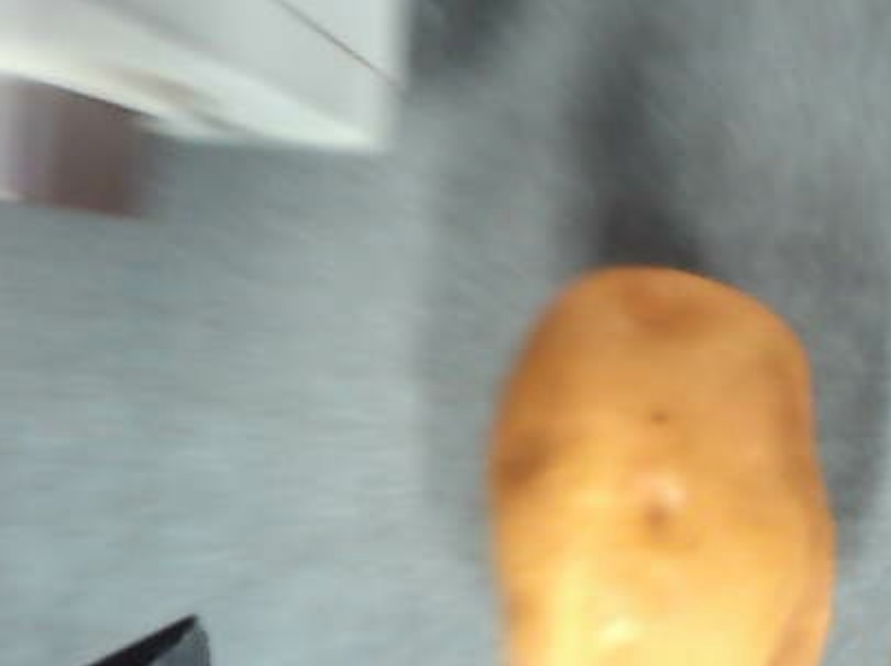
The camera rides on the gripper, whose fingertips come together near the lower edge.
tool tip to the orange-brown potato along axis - 2.3 cm
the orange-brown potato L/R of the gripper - Right
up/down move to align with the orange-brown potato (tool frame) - Up by 0.7 cm
